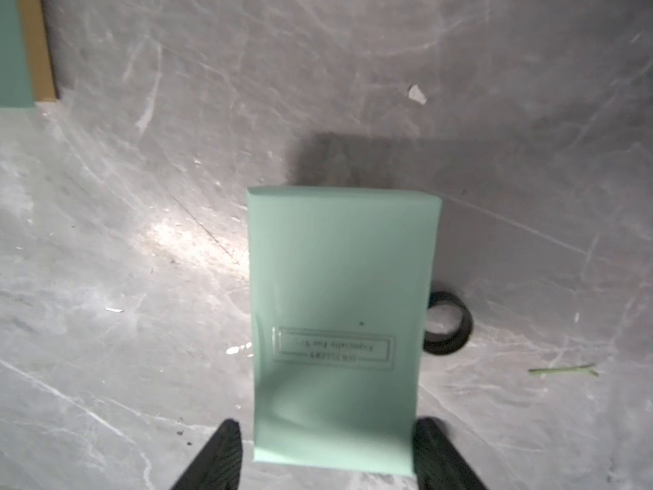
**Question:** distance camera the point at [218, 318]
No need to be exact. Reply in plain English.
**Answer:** The camera sees the point at [218, 318] at a depth of 13 cm.

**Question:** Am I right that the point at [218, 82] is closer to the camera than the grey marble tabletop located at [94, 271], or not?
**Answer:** Yes

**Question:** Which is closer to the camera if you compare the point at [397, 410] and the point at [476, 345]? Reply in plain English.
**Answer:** Between the point at [397, 410] and the point at [476, 345], the one more in the foreground is the point at [397, 410].

